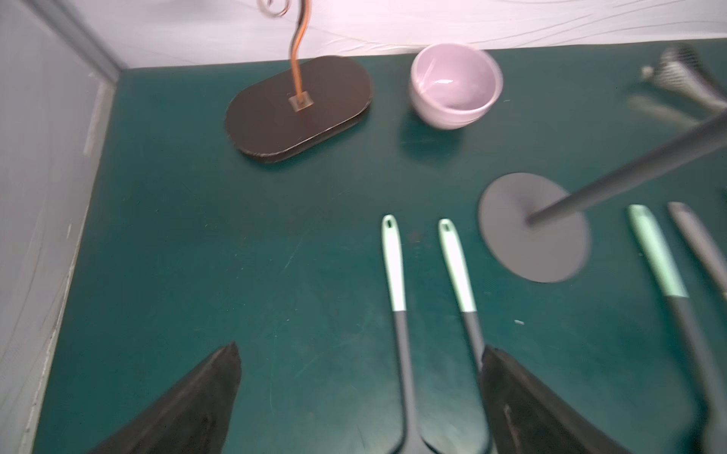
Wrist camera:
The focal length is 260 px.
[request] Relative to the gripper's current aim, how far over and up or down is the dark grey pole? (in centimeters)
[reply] Centering the claw on the dark grey pole means moving it 22.4 centimeters to the right and 2.9 centimeters up.
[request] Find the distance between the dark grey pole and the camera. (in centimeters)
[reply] The camera is separated from the dark grey pole by 19.9 centimeters.
